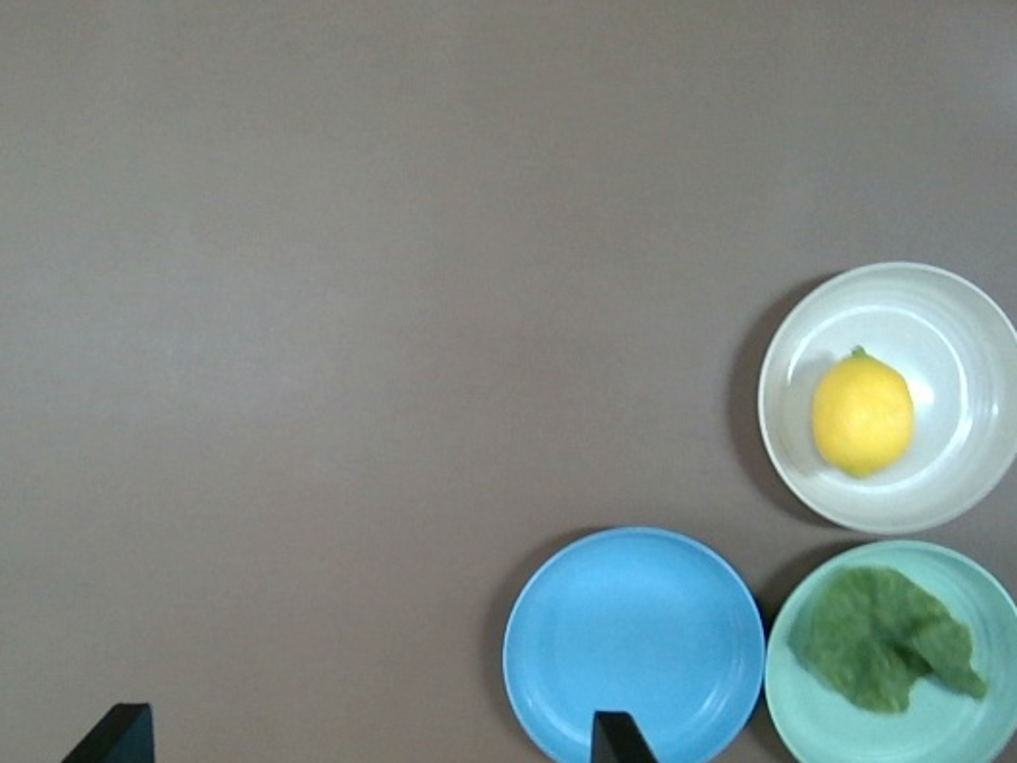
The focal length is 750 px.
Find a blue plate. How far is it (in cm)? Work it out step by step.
Pixel: (634, 622)
Edges: (503, 649), (762, 654)
Apparent size = √((762 − 503)² + (654 − 649)²) = 259 px
Actual size ≈ 19.5 cm
Depth = focal length × actual size ÷ apparent size = 750 × 19.5 ÷ 259 = 56.5 cm
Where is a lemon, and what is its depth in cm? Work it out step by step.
Pixel: (860, 405)
Edges: (832, 465), (892, 369)
Apparent size = √((892 − 832)² + (465 − 369)²) = 113 px
Actual size ≈ 7.5 cm
Depth = focal length × actual size ÷ apparent size = 750 × 7.5 ÷ 113 = 49.8 cm
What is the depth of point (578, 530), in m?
0.58
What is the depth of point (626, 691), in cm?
58.2
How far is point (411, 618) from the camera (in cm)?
58.7
